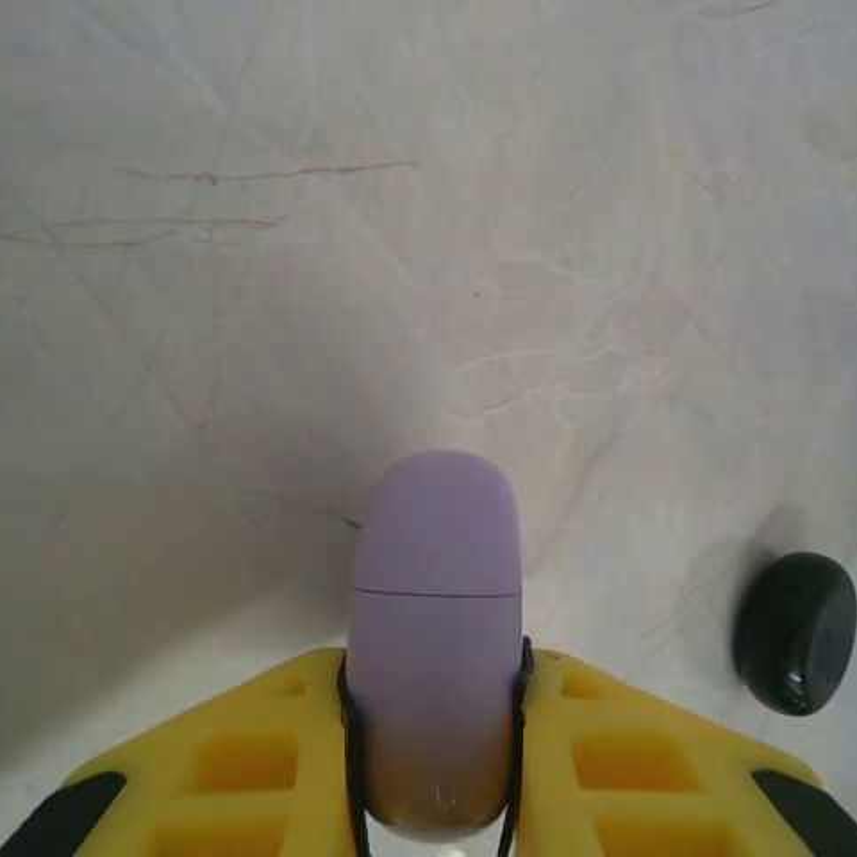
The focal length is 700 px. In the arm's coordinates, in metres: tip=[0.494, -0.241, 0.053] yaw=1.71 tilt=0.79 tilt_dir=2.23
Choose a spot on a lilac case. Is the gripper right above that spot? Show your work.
Lilac case: at (438, 572)
Where the gripper would land: (318, 634)
Offset right in the image ≈ -0.009 m (measured parallel to the ground, though from here the point appears right of the landing spot)
Offset up in the image ≈ 0.020 m
Image right, in the arm's axes = (cos(yaw), sin(yaw)) = (cos(1.71), sin(1.71)) = (-0.139, 0.990)
Image up, in the arm's axes = (-sin(yaw), cos(yaw)) = (-0.990, -0.139)
Move = offset right × image right + offset up × image up = -0.009 × (-0.139, 0.990) + 0.020 × (-0.990, -0.139) = (-0.019, -0.012) m
Goal = tip + move = (0.494, -0.241) + (-0.019, -0.012) = (0.475, -0.253) m
Distance to move = √((-0.019)² + (-0.012)²) = 0.022 m
Lined up (within 0.02 m)? 0.022 ≥ 0.02, so no
